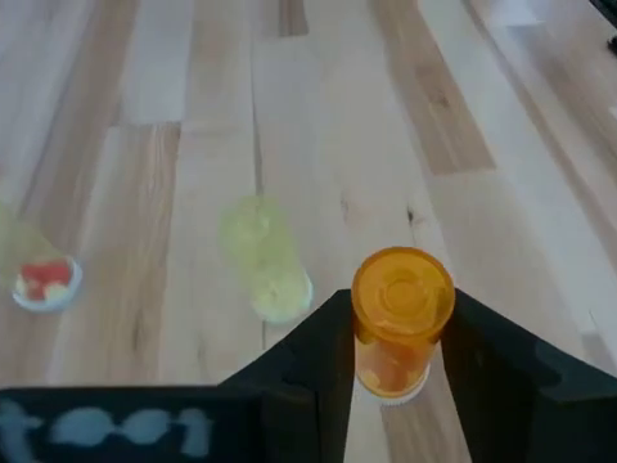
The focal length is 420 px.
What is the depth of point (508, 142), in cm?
24.4
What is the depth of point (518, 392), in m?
0.063
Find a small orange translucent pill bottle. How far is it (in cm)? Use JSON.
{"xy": [402, 282], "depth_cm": 9.4}
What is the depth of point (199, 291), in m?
0.189
